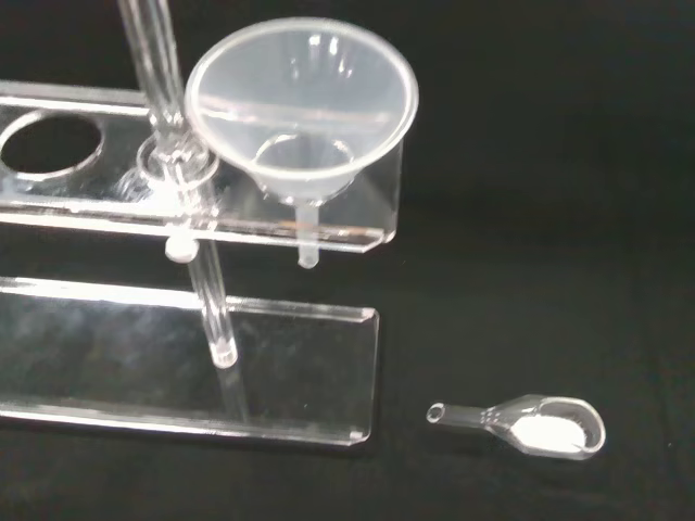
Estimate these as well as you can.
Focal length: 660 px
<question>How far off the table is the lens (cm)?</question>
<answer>The camera is at 39.4cm.</answer>
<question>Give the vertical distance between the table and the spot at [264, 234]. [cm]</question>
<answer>It's 17.6cm up.</answer>
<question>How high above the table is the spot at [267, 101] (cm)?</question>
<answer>Its height is 20.0cm.</answer>
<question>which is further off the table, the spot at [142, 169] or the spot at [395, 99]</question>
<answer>It's the spot at [395, 99].</answer>
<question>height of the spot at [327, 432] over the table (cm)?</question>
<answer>It's 0.0cm up.</answer>
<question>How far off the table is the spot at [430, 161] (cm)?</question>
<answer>Its height is 0.0cm.</answer>
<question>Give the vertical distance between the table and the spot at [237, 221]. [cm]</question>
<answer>It's 17.9cm up.</answer>
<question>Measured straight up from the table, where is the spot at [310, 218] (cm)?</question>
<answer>Its height is 18.1cm.</answer>
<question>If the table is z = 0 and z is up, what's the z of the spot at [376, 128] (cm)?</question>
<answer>Its height is 20.8cm.</answer>
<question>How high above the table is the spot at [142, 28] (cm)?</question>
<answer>It's 24.7cm up.</answer>
